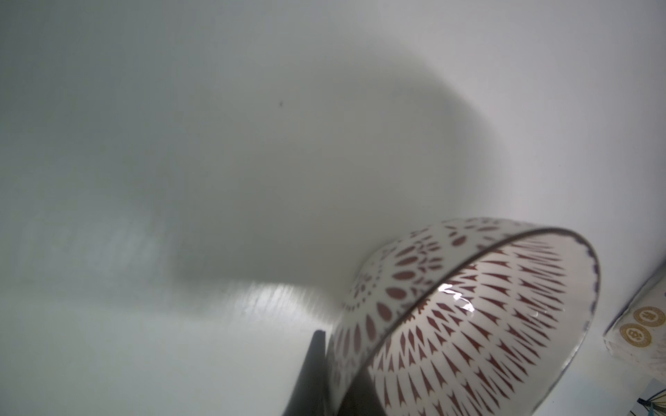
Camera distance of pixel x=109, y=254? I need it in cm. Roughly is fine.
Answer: 8 centimeters
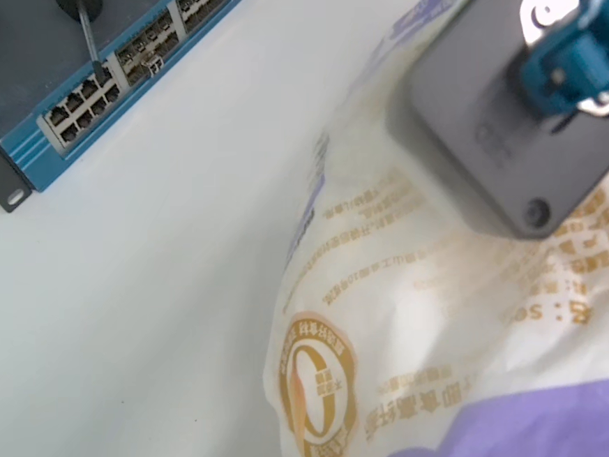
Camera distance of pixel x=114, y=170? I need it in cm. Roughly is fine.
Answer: 36 centimeters
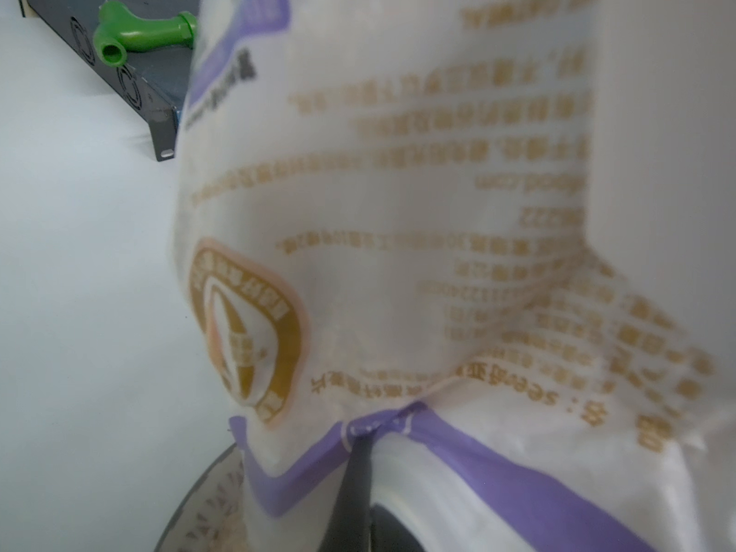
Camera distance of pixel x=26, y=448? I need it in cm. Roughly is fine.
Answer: 15 centimeters
